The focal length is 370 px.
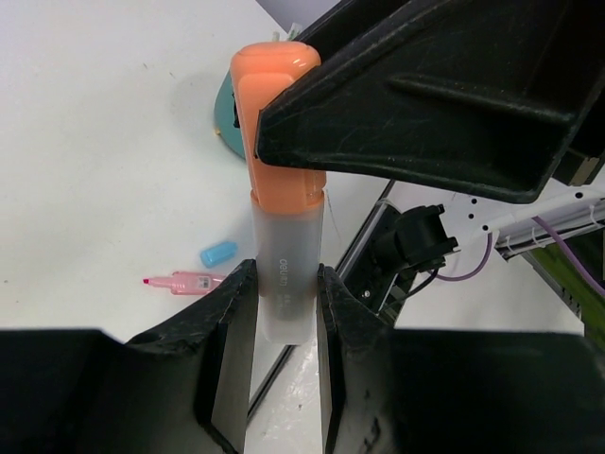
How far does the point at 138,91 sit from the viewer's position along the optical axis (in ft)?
1.647

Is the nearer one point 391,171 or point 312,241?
point 391,171

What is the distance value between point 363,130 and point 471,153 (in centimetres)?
3.5

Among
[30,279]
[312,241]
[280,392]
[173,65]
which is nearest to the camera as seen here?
[312,241]

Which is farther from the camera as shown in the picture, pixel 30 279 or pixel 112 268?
pixel 112 268

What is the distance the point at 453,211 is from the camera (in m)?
0.481

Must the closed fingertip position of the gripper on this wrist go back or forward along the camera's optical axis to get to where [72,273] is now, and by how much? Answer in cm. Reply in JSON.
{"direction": "forward", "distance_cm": 24.1}

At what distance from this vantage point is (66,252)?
39.4cm

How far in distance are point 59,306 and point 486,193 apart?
1.356 feet

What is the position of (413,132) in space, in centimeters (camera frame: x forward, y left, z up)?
(10.0, -3.0, 2.6)

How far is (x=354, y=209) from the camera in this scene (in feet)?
2.077

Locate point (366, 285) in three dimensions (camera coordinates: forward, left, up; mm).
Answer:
(572, -98, -84)

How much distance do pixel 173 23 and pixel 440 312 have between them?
649 millimetres

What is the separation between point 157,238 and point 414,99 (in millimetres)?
410

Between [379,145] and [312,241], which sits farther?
[312,241]

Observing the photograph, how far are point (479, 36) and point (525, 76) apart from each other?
0.79 inches

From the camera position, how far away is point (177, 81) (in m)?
0.538

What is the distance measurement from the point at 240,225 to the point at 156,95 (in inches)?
8.55

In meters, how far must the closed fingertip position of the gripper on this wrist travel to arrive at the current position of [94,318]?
0.328

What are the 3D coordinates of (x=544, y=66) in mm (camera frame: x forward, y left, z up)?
(98, -65, 44)

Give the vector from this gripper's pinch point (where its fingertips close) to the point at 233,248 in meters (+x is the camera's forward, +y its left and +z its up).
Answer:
(0.328, 0.082, -0.006)

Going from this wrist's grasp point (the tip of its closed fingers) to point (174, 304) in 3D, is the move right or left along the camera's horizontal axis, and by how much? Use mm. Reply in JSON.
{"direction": "left", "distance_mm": 144}

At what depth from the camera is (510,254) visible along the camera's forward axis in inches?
31.50

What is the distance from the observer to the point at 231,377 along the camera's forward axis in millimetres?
89

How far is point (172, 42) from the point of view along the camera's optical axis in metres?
0.559

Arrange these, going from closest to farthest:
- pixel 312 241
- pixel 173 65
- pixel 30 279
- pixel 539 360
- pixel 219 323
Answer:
pixel 539 360
pixel 219 323
pixel 312 241
pixel 30 279
pixel 173 65

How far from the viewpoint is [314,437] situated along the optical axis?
458 millimetres
